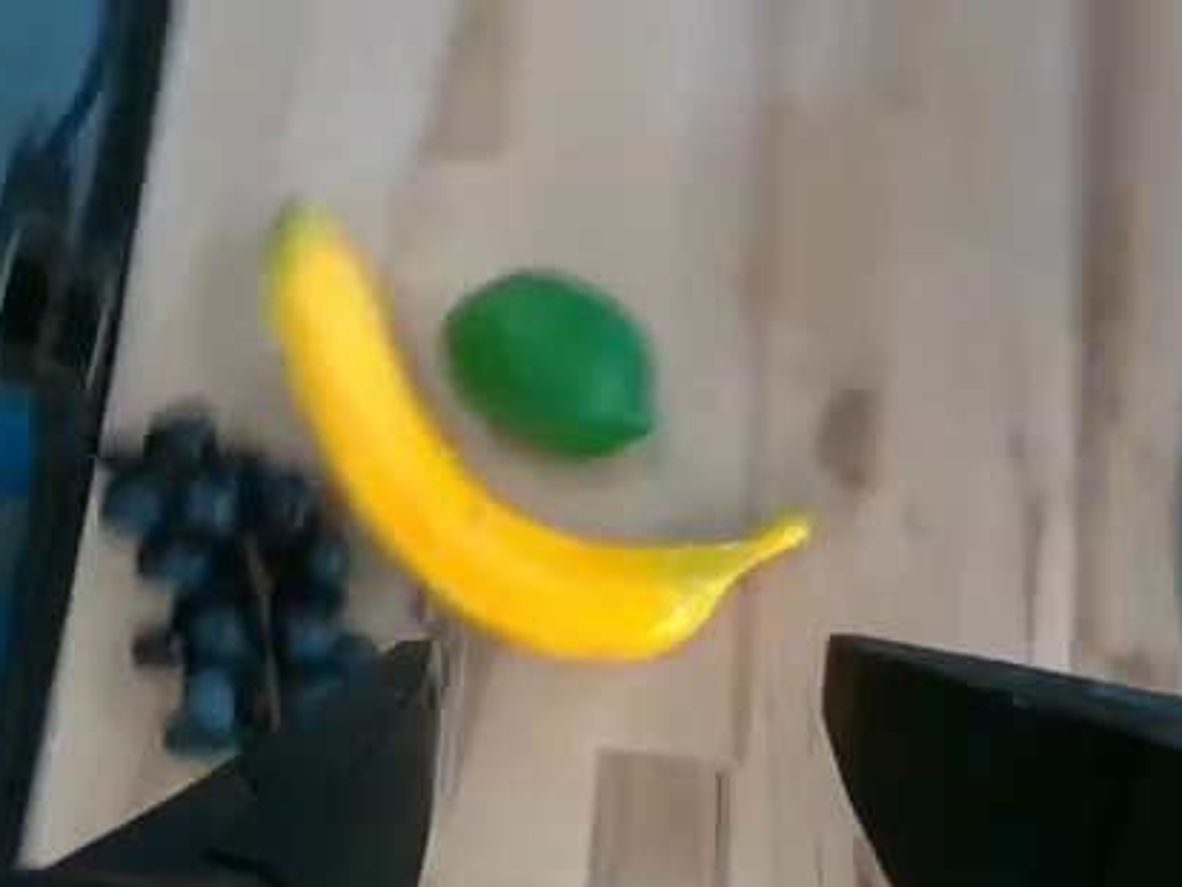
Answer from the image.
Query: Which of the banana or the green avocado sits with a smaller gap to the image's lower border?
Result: The banana.
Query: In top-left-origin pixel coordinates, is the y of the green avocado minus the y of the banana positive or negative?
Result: Negative.
